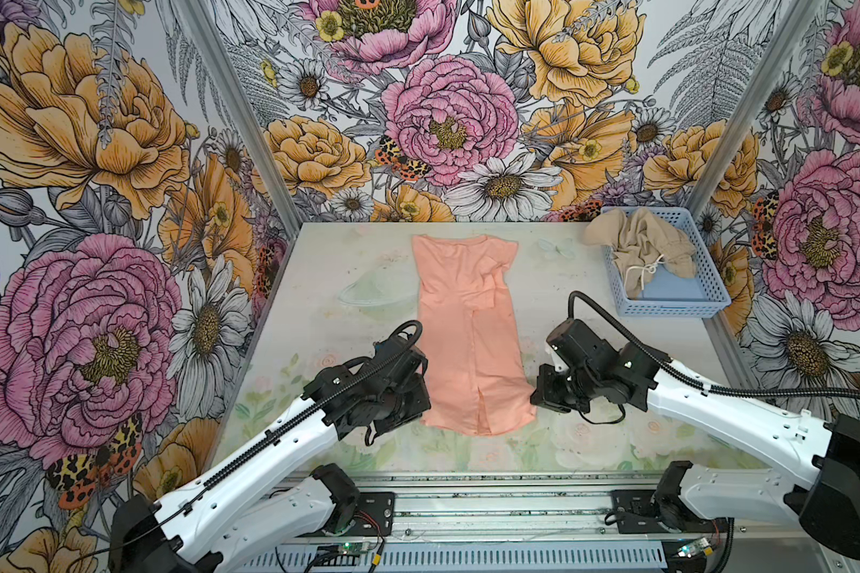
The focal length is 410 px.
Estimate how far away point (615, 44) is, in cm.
88.2
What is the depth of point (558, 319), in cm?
103.4
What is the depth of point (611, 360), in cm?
61.4
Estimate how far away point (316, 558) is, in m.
0.721
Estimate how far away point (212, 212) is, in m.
0.886
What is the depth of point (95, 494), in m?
0.611
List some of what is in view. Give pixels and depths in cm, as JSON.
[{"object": "beige drawstring garment", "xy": [637, 241], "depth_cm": 108.8}]
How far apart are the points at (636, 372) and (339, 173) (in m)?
0.923
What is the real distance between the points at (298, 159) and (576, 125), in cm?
73.9
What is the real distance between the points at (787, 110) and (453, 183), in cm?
79.0
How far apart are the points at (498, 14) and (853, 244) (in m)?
0.795
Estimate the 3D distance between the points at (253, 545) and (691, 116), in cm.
119.2
